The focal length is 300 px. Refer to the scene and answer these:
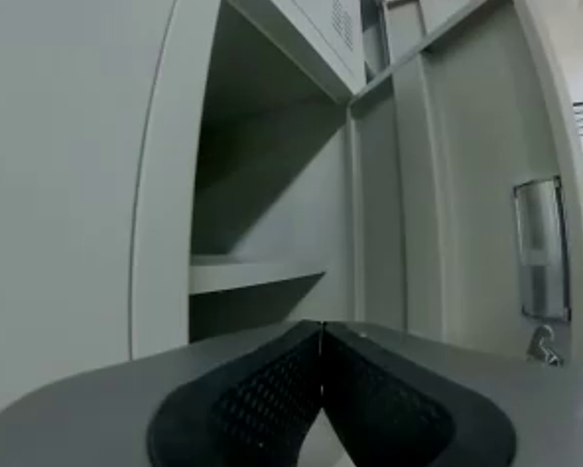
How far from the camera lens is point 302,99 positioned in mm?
399

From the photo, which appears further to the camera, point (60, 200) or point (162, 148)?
point (162, 148)

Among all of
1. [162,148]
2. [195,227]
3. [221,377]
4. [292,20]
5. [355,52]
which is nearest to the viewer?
[221,377]

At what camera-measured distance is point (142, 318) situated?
0.123 m

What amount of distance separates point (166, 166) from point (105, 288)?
0.059 m

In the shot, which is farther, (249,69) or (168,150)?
(249,69)

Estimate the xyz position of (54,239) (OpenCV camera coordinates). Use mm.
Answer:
(-84, 5, 93)

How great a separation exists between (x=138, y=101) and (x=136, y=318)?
93mm

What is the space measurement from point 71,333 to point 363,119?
364mm

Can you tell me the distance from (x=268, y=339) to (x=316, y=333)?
0.063 feet

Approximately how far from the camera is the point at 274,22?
0.218 meters

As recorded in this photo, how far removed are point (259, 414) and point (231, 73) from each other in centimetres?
34.0

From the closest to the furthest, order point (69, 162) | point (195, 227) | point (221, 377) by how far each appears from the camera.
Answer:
point (221, 377) → point (69, 162) → point (195, 227)

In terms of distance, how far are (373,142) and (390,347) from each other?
11.95 inches

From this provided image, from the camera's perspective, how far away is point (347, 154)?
37.0 centimetres

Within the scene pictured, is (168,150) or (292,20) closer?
(168,150)

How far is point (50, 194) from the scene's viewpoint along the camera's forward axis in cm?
9.1

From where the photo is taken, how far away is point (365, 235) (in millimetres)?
350

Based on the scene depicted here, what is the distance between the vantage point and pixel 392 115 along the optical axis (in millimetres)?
314

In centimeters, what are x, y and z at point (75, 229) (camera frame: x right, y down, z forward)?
(-7.9, 0.1, 10.0)

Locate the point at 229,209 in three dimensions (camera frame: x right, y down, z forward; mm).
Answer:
(-102, -37, 489)

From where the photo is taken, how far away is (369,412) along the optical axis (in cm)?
8.5

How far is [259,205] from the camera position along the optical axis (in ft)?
1.489
